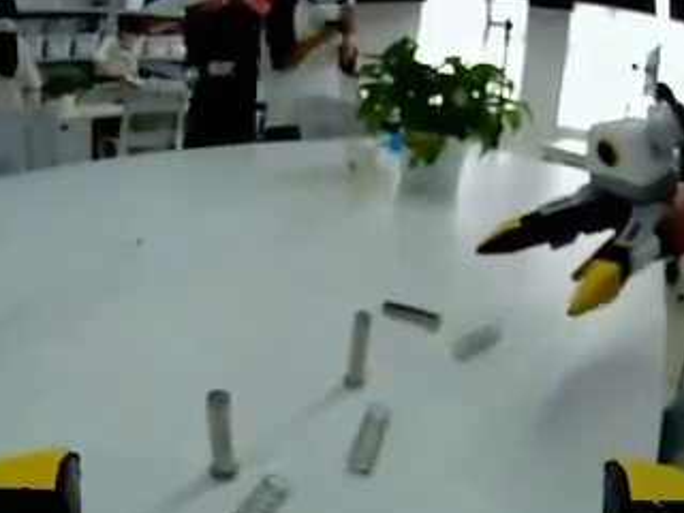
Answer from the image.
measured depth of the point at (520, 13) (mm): 4338
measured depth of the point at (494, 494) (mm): 228
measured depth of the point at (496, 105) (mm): 889
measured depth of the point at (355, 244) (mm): 605
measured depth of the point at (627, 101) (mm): 3831
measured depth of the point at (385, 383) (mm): 328
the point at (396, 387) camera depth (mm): 325
